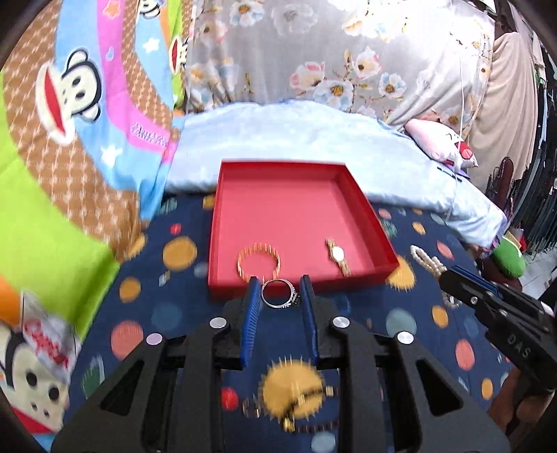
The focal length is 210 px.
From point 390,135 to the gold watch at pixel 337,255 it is 40 inches.
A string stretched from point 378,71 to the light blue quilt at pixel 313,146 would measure 29 inches.
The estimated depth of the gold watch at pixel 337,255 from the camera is 12 inches.
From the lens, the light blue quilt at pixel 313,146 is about 24 inches away.
